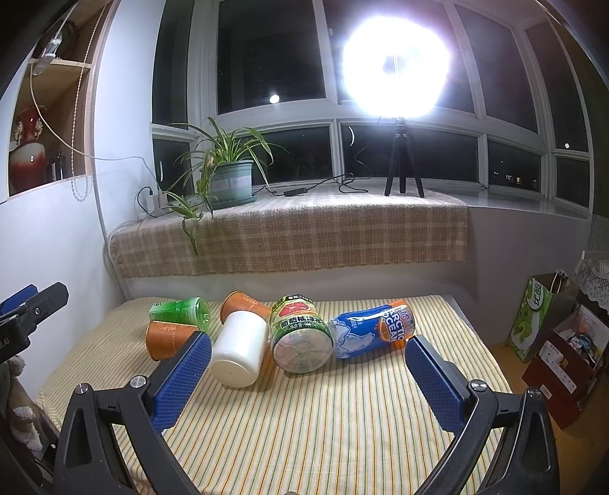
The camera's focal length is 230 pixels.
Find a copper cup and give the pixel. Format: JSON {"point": [168, 338]}
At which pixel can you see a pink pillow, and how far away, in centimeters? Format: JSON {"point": null, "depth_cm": null}
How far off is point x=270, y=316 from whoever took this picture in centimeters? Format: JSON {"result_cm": 36.0}
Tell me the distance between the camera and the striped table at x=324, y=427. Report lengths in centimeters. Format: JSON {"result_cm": 22.6}
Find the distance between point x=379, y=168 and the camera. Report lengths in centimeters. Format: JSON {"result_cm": 114.7}
